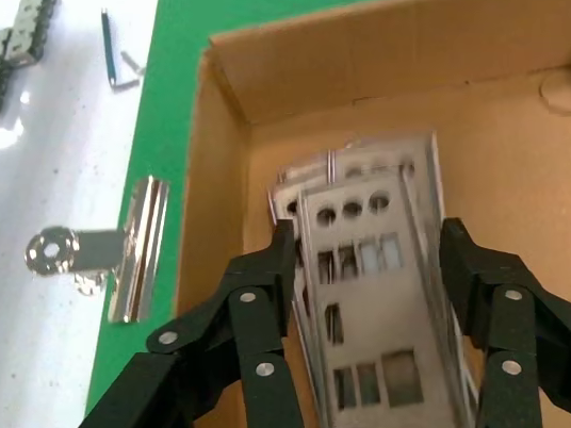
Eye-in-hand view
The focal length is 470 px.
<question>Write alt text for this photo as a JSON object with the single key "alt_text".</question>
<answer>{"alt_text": "Black gripper fingers on either side of a stack of metal plates with round and rectangular cutouts in an open cardboard box"}</answer>
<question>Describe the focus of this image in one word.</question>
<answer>Blurry</answer>
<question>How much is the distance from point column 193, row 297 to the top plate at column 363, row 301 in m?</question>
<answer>0.064 m.</answer>
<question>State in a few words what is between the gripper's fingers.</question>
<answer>A metal plate with cutouts</answer>
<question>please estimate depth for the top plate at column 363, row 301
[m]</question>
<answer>0.164 m.</answer>
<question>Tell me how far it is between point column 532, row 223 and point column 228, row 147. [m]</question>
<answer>0.138 m.</answer>
